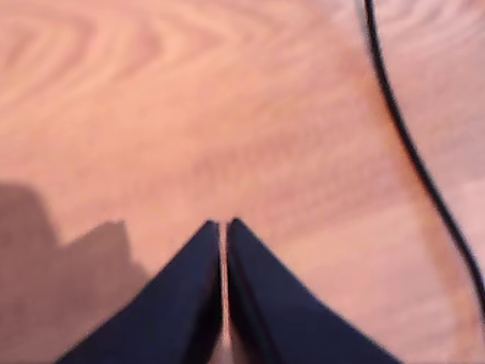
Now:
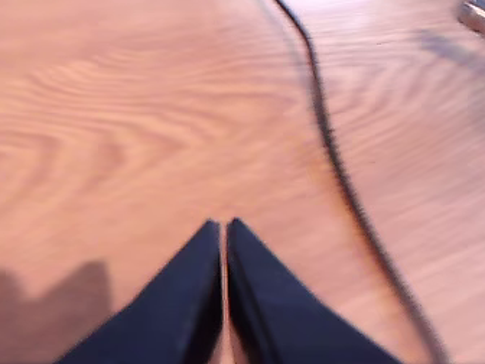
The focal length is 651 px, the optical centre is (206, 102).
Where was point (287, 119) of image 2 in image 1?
[334, 23]
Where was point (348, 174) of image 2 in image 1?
[393, 85]
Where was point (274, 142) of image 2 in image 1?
[319, 46]
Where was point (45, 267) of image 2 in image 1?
[78, 149]
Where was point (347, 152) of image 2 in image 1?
[393, 63]
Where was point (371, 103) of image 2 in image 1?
[422, 15]
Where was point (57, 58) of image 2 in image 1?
out of view
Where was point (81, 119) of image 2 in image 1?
[120, 3]
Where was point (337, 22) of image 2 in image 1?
out of view
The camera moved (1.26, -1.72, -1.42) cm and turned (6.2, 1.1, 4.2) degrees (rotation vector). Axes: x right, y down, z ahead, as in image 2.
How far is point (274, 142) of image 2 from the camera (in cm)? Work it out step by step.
In image 1: (319, 46)
Lens distortion: small
Corrected for the turn = (319, 46) rotated by (-6.2, -1.1, -4.2) degrees = (304, 109)
Disparity in y = 109 - 142 = -33 px
Pixels from centre = 109 - 102 = 7 px
Depth = (focal length · move down - pixels from centre · move ahead) / disparity = (651 · (-1.72) - 7 · (-1.42)) / (-33) = (-1119.72 - (-9.94)) / (-33) = -1109.78 / (-33) = 33.6 cm
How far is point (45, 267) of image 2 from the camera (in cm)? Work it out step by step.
In image 1: (78, 149)
Lens distortion: small
Corrected for the turn = (78, 149) rotated by (-6.2, -1.1, -4.2) degrees = (69, 231)
Disparity in y = 231 - 267 = -36 px
Pixels from centre = 231 - 102 = 129 px
Depth = (focal length · move down - pixels from centre · move ahead) / disparity = (651 · (-1.72) - 129 · (-1.42)) / (-36) = (-1119.72 - (-183.18)) / (-36) = -936.54 / (-36) = 26.0 cm
